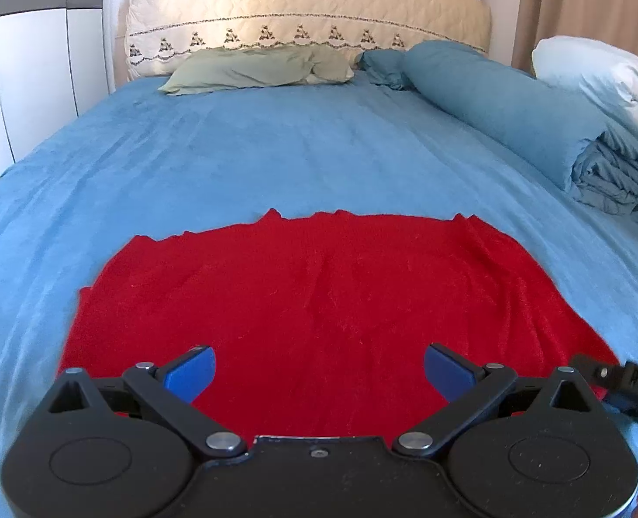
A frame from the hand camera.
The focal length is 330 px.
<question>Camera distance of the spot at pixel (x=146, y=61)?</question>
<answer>About 45.4 inches from the camera.</answer>
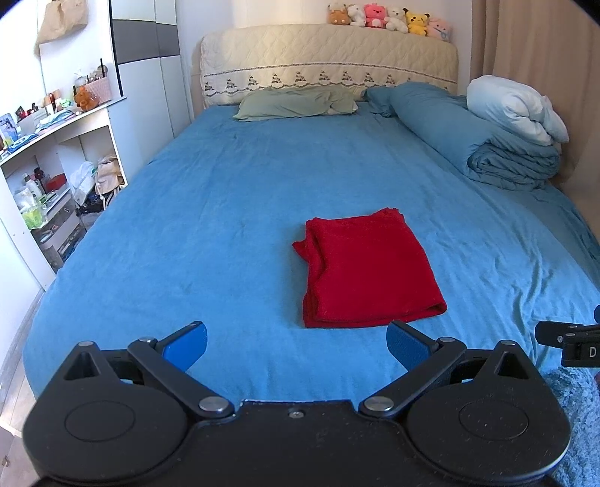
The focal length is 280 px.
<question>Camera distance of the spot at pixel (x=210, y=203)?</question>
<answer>About 27.2 inches from the camera.</answer>
